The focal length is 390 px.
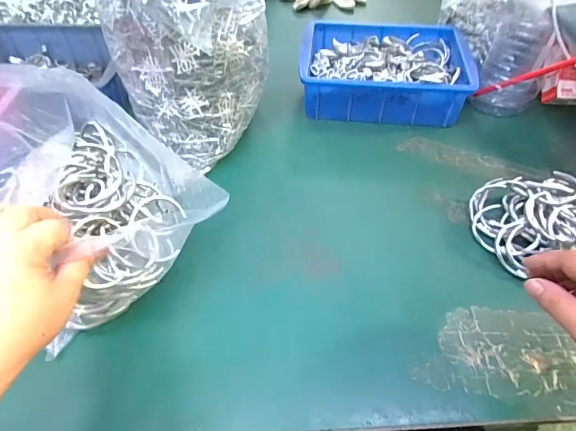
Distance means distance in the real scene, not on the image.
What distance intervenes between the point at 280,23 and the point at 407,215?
0.52m

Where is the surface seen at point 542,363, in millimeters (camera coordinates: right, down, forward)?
(233, 136, 358)

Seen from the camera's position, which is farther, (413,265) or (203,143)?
(203,143)

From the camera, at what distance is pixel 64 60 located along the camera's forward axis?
25.93 inches

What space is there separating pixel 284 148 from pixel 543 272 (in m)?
0.34

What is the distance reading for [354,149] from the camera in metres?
0.53

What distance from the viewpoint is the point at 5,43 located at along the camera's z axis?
62.9cm

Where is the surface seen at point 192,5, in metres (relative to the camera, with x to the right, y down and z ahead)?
(-0.089, -0.197, 0.366)

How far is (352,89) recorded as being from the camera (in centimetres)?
54.0

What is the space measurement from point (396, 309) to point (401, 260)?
0.192 feet

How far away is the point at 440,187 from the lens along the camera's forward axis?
19.52 inches

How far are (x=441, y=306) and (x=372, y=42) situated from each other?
412mm

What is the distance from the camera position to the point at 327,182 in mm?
494

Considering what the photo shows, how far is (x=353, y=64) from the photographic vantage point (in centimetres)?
54.7

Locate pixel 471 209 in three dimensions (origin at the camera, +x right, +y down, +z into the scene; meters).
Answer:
(0.218, -0.008, 0.466)

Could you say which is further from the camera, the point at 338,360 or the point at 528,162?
the point at 528,162

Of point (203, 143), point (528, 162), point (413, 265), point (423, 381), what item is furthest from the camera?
point (528, 162)

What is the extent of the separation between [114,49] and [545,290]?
49.3 centimetres

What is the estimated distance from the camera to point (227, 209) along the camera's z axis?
0.48 m

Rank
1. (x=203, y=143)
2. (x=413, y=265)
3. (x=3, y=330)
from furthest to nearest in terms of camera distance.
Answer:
(x=203, y=143) > (x=413, y=265) > (x=3, y=330)

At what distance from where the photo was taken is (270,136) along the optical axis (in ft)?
1.82

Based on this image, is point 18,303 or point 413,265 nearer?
point 18,303

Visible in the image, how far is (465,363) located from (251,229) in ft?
0.85
